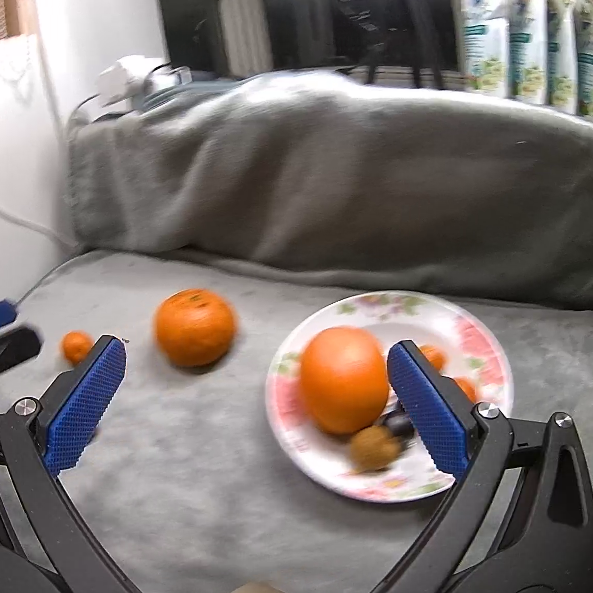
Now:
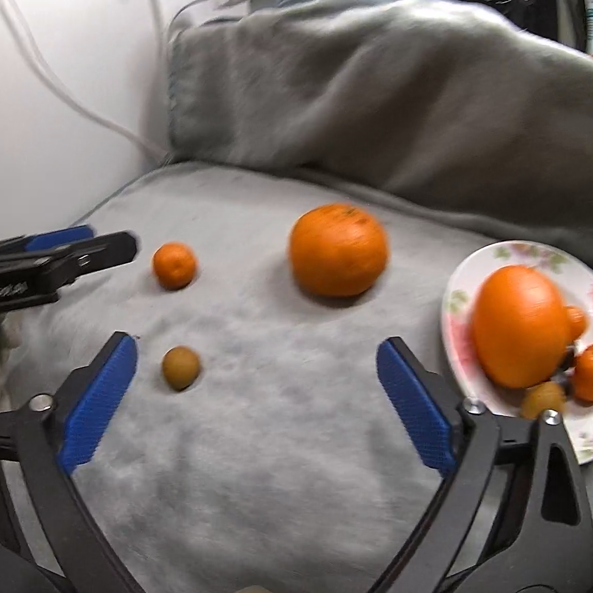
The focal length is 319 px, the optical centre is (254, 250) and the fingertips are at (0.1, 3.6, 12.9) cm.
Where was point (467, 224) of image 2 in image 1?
[328, 281]
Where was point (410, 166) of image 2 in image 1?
[268, 238]
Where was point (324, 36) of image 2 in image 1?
[175, 137]
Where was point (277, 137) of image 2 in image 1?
[156, 226]
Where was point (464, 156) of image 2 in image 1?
[310, 223]
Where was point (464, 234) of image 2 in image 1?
[324, 291]
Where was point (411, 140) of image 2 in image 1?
[265, 215]
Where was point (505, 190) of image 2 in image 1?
[359, 244]
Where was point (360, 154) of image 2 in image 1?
[225, 233]
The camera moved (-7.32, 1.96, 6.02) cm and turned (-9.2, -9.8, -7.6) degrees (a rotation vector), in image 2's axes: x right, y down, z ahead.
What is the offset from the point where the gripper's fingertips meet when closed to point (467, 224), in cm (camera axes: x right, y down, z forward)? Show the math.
Same point in image 1: (328, 281)
Lens distortion: too large to triangulate
Estimated depth ≈ 26.3 cm
Right of the camera ≈ 21.0 cm
Down from the camera ≈ -2.5 cm
From the fingertips = (right, down, depth) - fingertips = (21.0, -2.5, 26.3) - (0.1, 3.6, 12.9) = (20.9, -6.1, 13.4) cm
Between the fingers? no
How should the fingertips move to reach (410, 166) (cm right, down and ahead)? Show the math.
Same point in image 1: (268, 238)
Lens distortion: too large to triangulate
Estimated depth ≈ 28.1 cm
Right of the camera ≈ 15.5 cm
Down from the camera ≈ -8.3 cm
From the fingertips = (right, down, depth) - fingertips = (15.5, -8.3, 28.1) - (0.1, 3.6, 12.9) = (15.4, -11.9, 15.2) cm
Between the fingers? no
